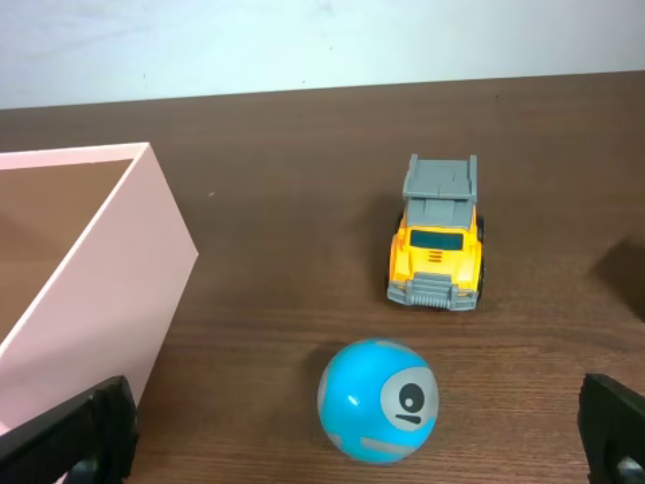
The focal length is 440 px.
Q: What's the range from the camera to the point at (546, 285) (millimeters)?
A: 295 mm.
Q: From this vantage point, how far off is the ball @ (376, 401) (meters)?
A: 0.196 m.
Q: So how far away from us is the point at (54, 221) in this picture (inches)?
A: 13.7 in.
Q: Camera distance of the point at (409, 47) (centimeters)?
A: 55.1 cm.
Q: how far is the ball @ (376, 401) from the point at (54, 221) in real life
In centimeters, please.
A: 29.1 cm.
